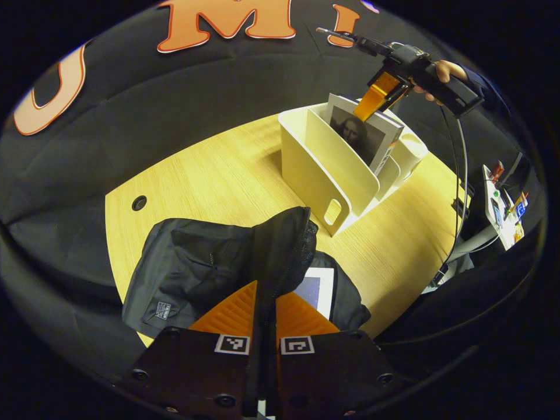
- how far between the surface at (206, 87) and the surface at (214, 172)
Roughly is fine. Write numbers in words.
- Eleven inches
- is the surface at (186, 283) nearer to camera compared to the surface at (228, 108)
Answer yes or no.
- Yes
- When you look at this photo, can you tell me which of the two, the surface at (147, 233) or the surface at (214, 172), is positioned farther away from the camera that took it?
- The surface at (214, 172)
- I'd like the distance from the camera to the surface at (144, 189). Roughly is fine. Write numbers in words.
- Eighteen inches
- Find the depth of the surface at (213, 224). Roughly is fine. Write numbers in words.
- Fourteen inches
- Based on this photo, what's the distance between the surface at (147, 233) and the surface at (144, 189)? Roughly is fine. Write numbers in words.
- Seven inches
- What's the distance from my viewpoint to the surface at (206, 87)? Roughly is fine. Write numbers in words.
- Fifteen inches
- What's the 3D distance the surface at (228, 108) to the surface at (186, 283)? Roughly is fine. Write numbers in words.
- Twenty-two inches
